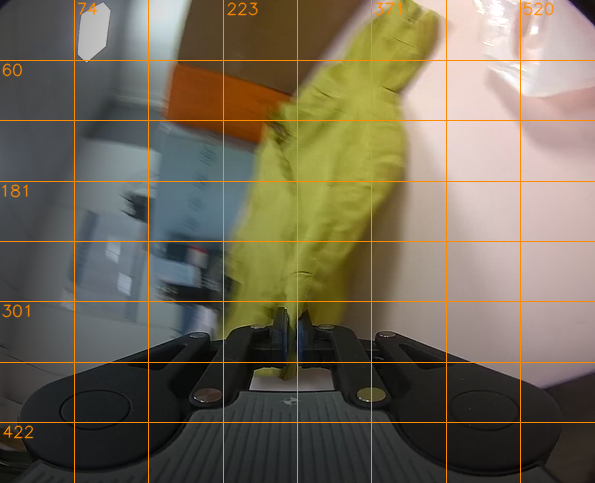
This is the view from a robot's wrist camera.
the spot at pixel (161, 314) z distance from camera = 2.55m
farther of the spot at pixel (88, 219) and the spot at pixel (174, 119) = The spot at pixel (88, 219)
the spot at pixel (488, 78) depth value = 0.15m
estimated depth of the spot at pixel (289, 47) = 0.42m
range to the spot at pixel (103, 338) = 2.20m
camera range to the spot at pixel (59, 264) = 2.29m
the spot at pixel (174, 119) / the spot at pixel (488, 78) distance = 0.66m
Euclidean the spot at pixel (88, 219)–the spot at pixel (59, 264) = 0.65m
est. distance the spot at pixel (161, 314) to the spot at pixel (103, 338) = 0.68m
